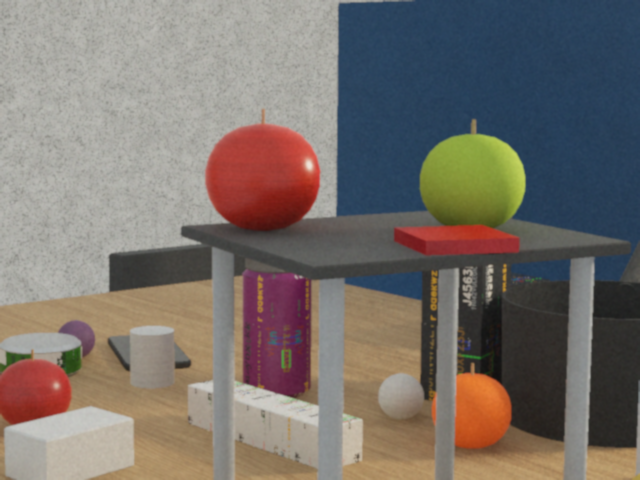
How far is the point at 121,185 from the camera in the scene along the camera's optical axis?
4665 mm

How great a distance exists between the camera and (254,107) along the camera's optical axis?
4878mm

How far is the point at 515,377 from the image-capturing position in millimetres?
1228

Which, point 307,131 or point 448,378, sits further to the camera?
point 307,131

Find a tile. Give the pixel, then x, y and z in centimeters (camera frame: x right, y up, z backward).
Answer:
[456, 240], at (8.1, 0.0, -80.1)

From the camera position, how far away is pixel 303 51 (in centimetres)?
494.7

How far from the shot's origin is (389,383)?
1.246m

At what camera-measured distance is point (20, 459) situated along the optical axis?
106.6 centimetres

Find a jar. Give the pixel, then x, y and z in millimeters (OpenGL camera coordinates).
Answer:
[276, 330], at (-42, -88, -1310)

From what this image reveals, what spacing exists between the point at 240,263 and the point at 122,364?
1.243 m

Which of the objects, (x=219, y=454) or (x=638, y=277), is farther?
(x=638, y=277)

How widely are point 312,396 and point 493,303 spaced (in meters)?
0.203

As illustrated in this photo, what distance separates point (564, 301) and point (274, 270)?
0.295m

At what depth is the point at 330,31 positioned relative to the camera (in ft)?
16.377

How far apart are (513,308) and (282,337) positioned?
0.765 ft

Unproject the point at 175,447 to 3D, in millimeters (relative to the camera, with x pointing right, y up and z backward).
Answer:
(-126, -180, -1166)

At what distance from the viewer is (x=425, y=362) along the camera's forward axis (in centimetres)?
132.4

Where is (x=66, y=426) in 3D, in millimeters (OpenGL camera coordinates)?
(-204, -150, -1079)

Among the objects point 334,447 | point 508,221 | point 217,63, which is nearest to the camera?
point 334,447
